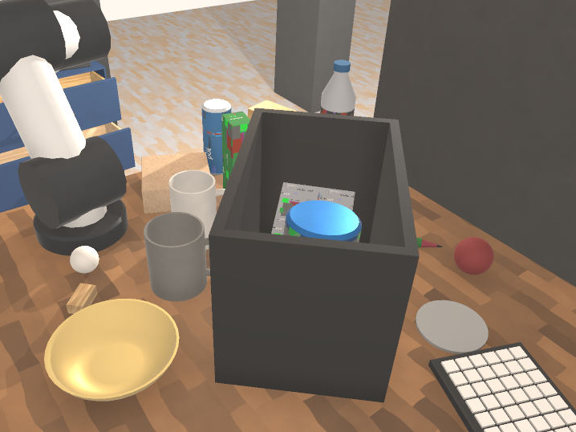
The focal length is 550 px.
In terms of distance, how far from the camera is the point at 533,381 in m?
0.657

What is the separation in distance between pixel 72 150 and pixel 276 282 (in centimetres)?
41.7

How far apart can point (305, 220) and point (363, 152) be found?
0.224m

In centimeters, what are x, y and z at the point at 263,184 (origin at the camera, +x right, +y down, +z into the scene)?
(-3.7, -4.8, 82.5)

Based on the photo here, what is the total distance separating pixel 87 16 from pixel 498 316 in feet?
2.661

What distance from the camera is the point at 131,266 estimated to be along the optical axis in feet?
2.665

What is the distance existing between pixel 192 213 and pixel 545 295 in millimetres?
531

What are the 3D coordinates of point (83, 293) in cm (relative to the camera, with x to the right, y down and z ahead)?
(-27.7, 10.5, 73.7)

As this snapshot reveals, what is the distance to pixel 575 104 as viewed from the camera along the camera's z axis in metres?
0.977

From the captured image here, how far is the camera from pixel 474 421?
0.609 meters

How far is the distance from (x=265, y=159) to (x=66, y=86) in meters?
1.369

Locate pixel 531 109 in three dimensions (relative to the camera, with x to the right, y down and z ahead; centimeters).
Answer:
(46.0, -20.1, 104.7)

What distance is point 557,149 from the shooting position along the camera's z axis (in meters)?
1.030

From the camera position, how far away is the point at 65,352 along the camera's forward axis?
653mm

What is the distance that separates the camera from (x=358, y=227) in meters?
0.596

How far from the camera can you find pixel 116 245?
85.2 centimetres

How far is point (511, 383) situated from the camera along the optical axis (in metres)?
0.651

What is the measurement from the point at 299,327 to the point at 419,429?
0.183 metres
